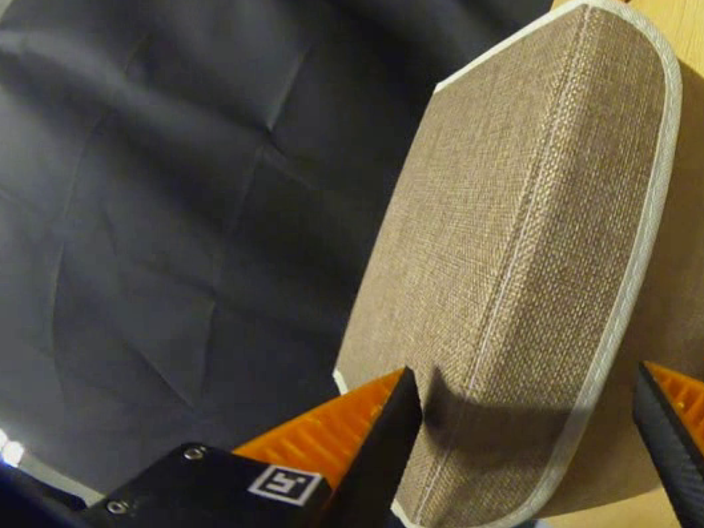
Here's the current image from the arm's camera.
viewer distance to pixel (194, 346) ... 0.842 metres
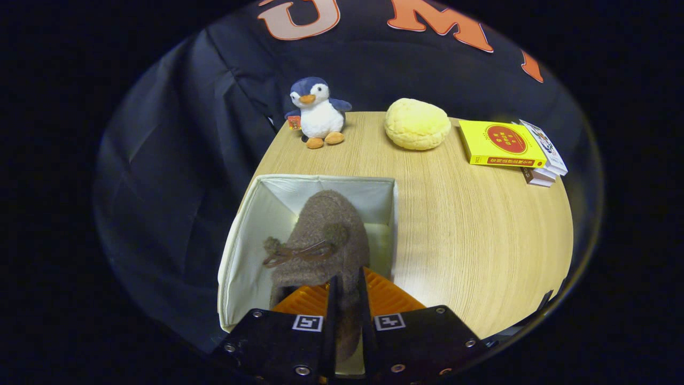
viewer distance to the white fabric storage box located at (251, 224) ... 0.218 metres
